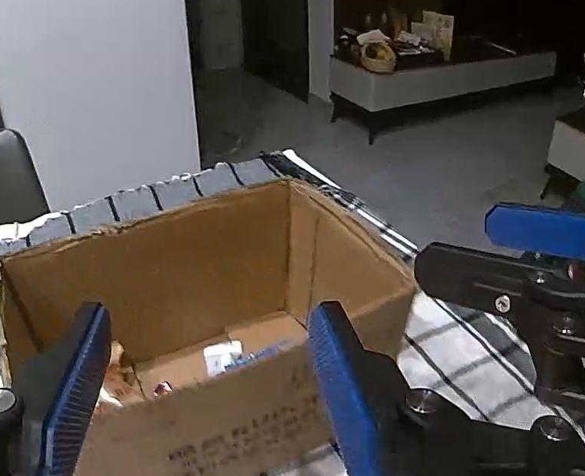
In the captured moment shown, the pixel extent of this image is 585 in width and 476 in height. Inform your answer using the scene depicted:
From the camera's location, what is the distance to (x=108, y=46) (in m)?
1.172

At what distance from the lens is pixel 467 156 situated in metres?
2.324

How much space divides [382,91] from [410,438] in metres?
2.337

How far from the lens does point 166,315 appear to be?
36.9 cm

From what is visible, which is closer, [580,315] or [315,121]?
[580,315]

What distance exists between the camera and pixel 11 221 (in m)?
0.578

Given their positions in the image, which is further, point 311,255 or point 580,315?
point 311,255

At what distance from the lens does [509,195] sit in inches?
79.71

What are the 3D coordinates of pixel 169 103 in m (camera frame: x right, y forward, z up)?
(-0.372, 1.368, 0.413)

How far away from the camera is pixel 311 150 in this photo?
2.338 m

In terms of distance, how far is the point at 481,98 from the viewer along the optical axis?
293.0 cm

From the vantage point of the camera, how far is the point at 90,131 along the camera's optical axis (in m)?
1.279

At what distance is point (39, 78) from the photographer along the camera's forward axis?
3.646 ft

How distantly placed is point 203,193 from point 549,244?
1.692 feet

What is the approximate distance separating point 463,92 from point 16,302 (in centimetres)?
274.7

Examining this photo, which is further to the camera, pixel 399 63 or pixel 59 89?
pixel 399 63

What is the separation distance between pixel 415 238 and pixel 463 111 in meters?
1.490

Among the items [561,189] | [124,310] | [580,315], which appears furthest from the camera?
[561,189]

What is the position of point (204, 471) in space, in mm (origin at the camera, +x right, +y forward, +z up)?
(-49, 265, -148)

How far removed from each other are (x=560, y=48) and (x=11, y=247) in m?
3.956

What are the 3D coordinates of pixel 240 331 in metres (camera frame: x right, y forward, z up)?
(-0.045, 0.415, -0.085)

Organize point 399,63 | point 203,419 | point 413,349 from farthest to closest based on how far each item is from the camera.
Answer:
point 399,63, point 413,349, point 203,419

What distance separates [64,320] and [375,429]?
0.305 meters
